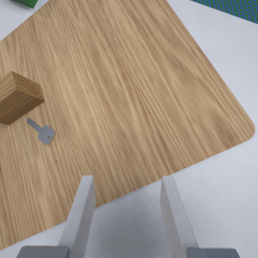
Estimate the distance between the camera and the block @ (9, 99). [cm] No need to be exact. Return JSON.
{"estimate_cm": 19}
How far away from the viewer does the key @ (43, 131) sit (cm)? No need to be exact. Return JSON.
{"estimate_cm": 21}
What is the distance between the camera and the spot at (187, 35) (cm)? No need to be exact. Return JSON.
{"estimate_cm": 18}
